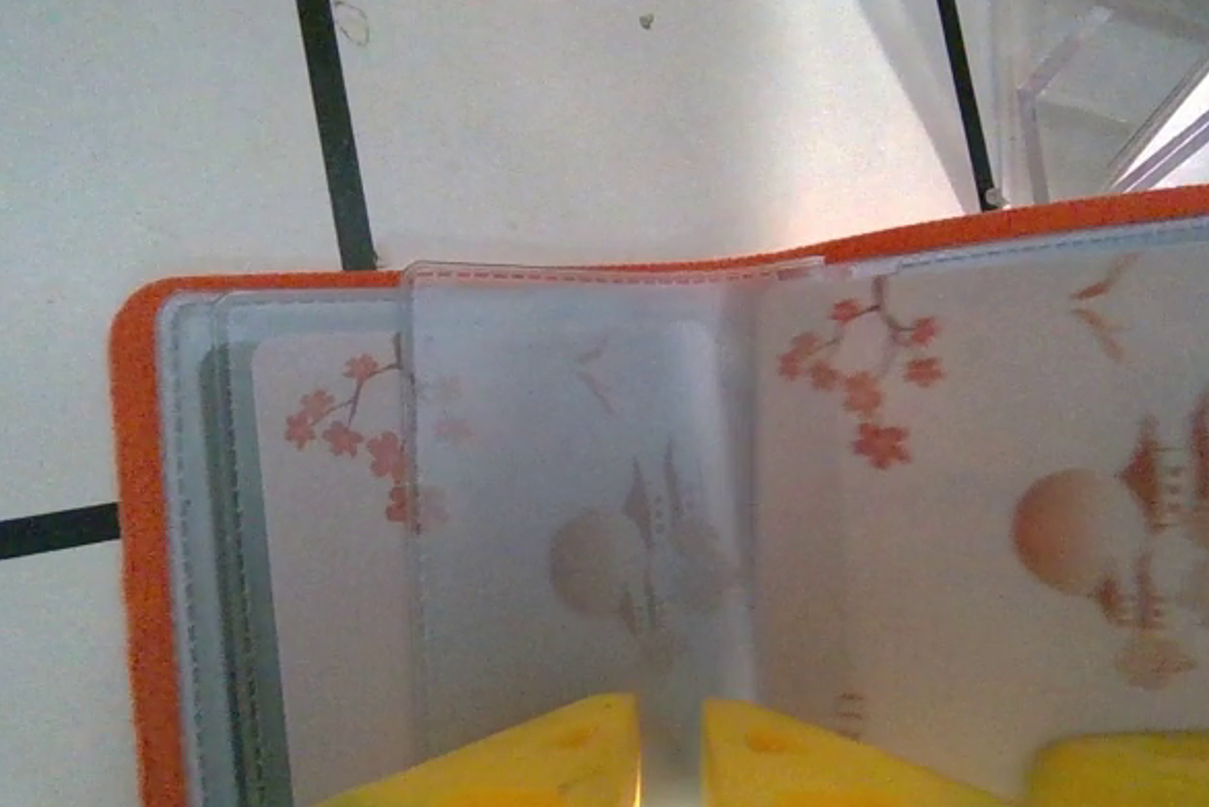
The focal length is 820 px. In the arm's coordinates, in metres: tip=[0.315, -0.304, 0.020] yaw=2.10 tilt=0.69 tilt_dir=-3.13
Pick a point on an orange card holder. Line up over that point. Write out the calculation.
Orange card holder: pixel (145, 560)
Spot straight below the gripper: (655, 732)
Offset right in the picture ≈ -0.055 m
Offset up in the picture ≈ 0.021 m
Picture right, in the arm's axes = (cos(yaw), sin(yaw)) = (cos(2.10), sin(2.10)) = (-0.505, 0.863)
Picture up, in the arm's axes = (-sin(yaw), cos(yaw)) = (-0.863, -0.505)
Move = offset right · picture right + offset up · picture up = -0.055 · (-0.505, 0.863) + 0.021 · (-0.863, -0.505) = (0.010, -0.058) m
Goal = tip + move = (0.315, -0.304) + (0.010, -0.058) = (0.325, -0.362) m
Distance to move = √(0.010² + (-0.058)²) = 0.059 m
Already lined up (within 0.02 m)? 0.059 ≥ 0.02, so no
